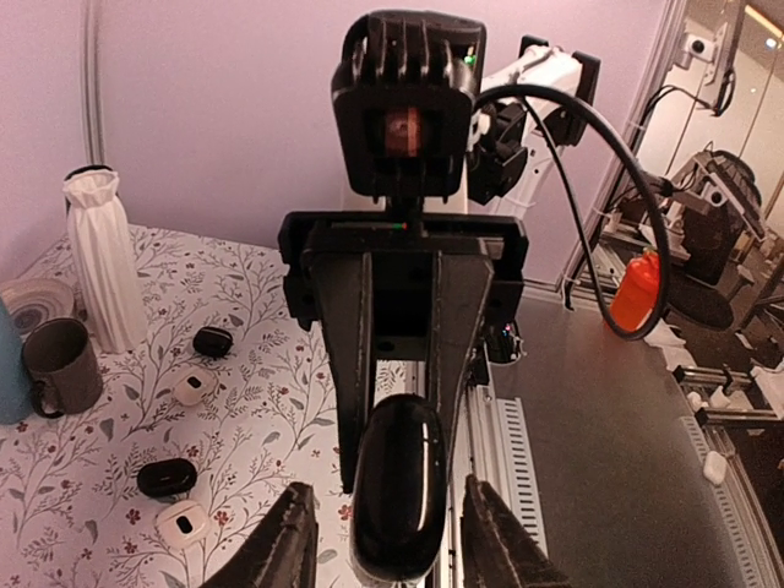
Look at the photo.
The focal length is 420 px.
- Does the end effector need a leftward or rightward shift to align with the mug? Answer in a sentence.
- From the hand's current position, the mug is to the left.
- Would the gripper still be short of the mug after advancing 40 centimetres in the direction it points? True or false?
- false
